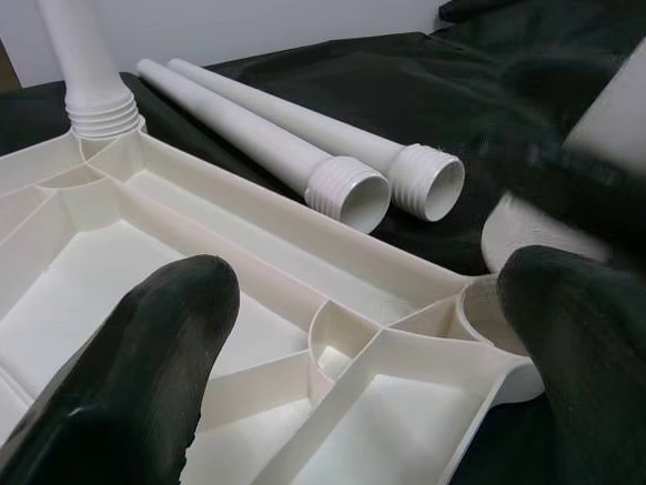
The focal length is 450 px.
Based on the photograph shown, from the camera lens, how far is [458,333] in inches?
8.34

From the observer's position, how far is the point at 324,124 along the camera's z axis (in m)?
0.365

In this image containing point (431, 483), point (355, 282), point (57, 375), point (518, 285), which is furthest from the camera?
point (355, 282)

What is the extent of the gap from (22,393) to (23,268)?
83mm

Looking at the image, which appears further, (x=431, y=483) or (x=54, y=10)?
(x=54, y=10)

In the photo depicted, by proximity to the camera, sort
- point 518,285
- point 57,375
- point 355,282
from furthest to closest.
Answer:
point 355,282
point 518,285
point 57,375

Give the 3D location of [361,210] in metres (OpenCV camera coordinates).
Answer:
(0.027, -0.022, 0.310)

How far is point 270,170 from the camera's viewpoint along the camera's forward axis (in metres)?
0.338

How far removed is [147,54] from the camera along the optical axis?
1.832ft

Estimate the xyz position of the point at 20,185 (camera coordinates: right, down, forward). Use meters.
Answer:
(-0.192, -0.036, 0.291)

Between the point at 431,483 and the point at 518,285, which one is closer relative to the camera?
the point at 518,285

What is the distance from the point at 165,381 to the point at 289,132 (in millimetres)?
304

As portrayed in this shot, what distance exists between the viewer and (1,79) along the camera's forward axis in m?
0.499

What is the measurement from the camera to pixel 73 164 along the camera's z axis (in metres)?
0.310

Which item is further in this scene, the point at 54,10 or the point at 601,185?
the point at 54,10

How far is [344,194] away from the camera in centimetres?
27.8

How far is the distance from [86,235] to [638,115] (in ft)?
0.963

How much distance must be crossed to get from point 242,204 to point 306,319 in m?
0.107

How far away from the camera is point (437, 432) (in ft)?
0.588

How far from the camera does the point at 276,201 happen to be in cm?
27.9

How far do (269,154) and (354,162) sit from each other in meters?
0.068

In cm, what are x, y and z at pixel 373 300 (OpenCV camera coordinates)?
(2.7, 3.1, 23.9)

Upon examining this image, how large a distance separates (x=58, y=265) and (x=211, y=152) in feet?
0.511
